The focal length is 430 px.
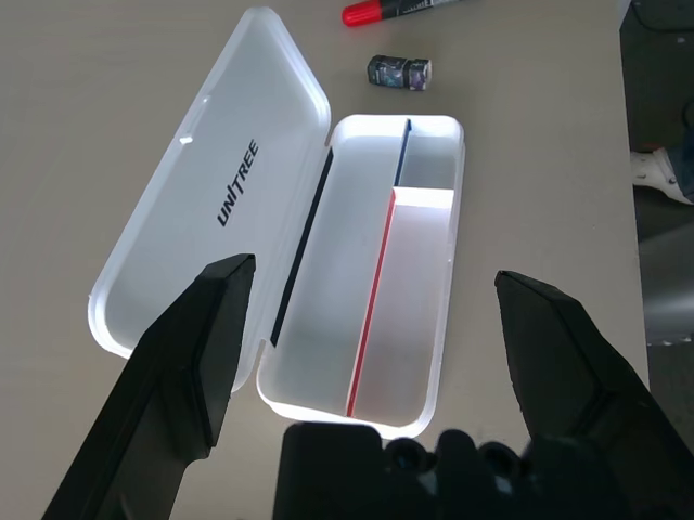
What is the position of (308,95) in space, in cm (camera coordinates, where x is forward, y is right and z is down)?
(27.6, -2.4, -10.7)

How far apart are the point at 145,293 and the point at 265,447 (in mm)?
98

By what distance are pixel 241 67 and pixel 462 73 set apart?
183 millimetres

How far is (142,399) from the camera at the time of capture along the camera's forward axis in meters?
0.073

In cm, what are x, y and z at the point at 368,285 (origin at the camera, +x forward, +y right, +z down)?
(24.1, 1.2, 1.3)

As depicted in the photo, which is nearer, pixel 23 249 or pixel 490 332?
pixel 490 332

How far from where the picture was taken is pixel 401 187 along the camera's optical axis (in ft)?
0.840

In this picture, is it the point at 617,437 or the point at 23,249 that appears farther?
the point at 23,249

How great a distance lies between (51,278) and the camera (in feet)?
0.984

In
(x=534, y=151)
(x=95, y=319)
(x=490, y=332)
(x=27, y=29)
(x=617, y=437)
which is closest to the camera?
(x=617, y=437)

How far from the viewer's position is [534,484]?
0.056m

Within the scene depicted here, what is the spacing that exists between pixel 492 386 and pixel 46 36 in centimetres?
62.8

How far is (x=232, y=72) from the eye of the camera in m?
0.208

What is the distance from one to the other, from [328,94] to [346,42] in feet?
0.220

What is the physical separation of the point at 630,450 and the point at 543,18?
0.363 metres

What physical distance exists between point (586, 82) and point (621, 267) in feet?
0.483

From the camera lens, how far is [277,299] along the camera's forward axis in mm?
237

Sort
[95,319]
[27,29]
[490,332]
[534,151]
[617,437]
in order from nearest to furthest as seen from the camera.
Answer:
[617,437] → [95,319] → [490,332] → [534,151] → [27,29]

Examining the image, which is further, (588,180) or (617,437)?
(588,180)

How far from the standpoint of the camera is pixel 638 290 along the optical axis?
0.690ft

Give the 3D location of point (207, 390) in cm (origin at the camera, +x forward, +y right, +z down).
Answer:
(8.6, -2.8, 2.6)

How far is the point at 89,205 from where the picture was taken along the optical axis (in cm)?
33.4

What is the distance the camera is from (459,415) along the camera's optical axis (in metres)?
0.198
